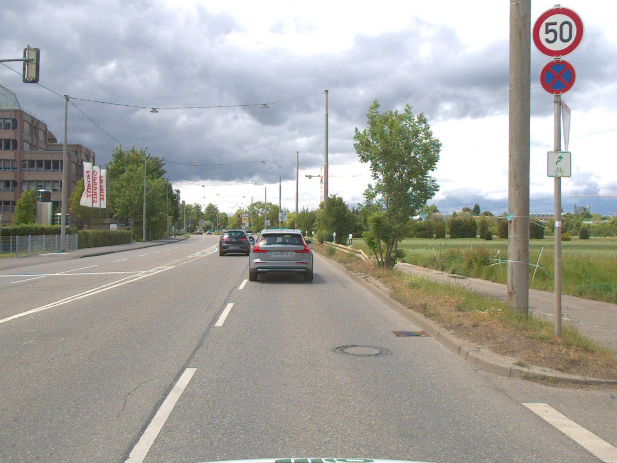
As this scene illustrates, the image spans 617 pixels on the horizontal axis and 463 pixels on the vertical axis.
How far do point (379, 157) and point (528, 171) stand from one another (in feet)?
30.8

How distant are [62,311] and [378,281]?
8.29m

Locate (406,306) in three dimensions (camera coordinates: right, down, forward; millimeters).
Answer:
(1844, 1348, 11840)

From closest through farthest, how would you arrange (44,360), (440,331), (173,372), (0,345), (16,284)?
(173,372)
(44,360)
(0,345)
(440,331)
(16,284)

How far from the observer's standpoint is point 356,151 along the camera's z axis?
19.8m

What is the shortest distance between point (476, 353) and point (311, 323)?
3.40 m

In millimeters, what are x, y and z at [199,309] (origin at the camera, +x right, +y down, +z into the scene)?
(-2092, 1429, 11961)

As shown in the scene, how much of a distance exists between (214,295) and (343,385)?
8.59 m

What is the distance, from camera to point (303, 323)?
34.2 feet

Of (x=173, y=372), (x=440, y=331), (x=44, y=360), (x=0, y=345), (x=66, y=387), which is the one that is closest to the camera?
(x=66, y=387)

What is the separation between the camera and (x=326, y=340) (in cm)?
874

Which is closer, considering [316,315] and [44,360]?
[44,360]

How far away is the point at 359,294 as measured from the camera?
49.2 feet

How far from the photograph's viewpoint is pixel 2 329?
30.6ft

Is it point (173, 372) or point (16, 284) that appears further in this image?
point (16, 284)

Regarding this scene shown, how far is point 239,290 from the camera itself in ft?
51.2

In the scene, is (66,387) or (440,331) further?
(440,331)

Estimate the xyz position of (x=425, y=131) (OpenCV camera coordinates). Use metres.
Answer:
(3.77, -3.09, 20.23)

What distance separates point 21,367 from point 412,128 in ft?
46.7

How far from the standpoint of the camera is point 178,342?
27.6ft

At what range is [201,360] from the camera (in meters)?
7.39

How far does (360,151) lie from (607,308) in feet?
27.2

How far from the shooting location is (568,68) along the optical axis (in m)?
7.59
